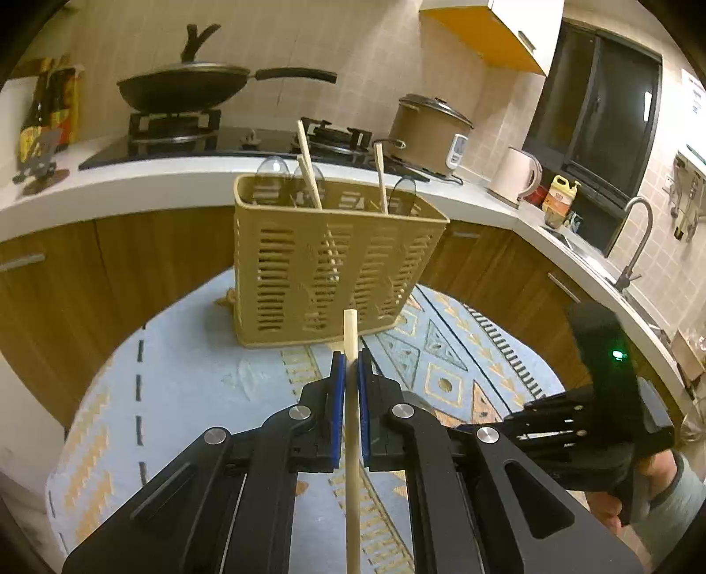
1. Camera distance of the spot at pixel x=373, y=256? Round it.
22 cm
2. distance from camera to the pale pink electric kettle at x=516, y=175? Round it.
87 cm
3. How much is the distance from the slotted utensil basket at x=326, y=264 to the yellow plastic bottle at x=561, y=194? Round it.
142 cm
4. Let me know the depth of the yellow plastic bottle at x=561, y=194. Round it.
100 cm
5. Report the depth value at the patterned cloth at x=185, y=384. Round it.
19 cm
6. Compared with the spot at pixel x=231, y=263, is the slotted utensil basket at x=326, y=264 farther from the camera?
no
7. depth of the wooden chopstick at x=351, y=397
Round it.
11 cm
